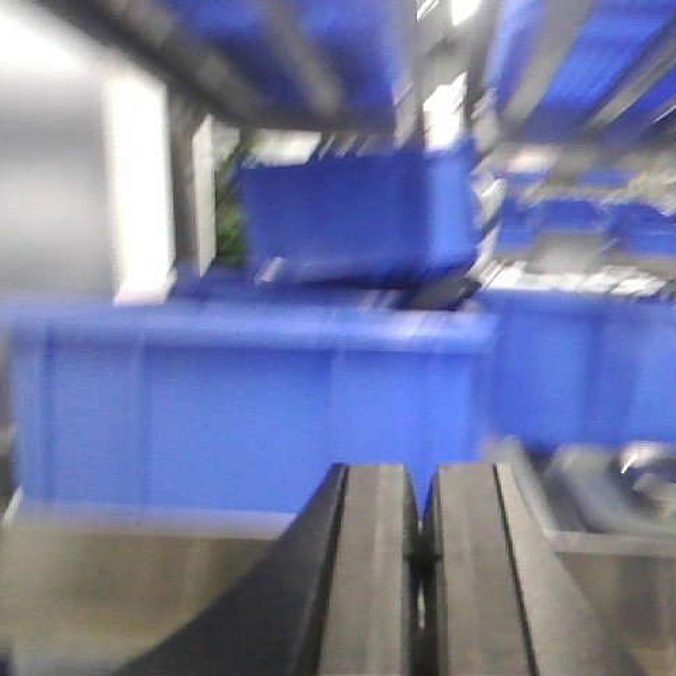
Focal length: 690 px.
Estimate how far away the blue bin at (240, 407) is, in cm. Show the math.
True size ≈ 32.8 cm
Opposite edges: (13, 400), (482, 415)
Size in the image = sqrt((482 - 13)^2 + (415 - 400)^2) = 469 px
Distance from the camera = focal length * true size / size in the image = 690 * 32.8 / 469 = 48.3 cm
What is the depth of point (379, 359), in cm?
47.3
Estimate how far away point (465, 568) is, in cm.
8.6
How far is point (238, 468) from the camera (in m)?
0.49
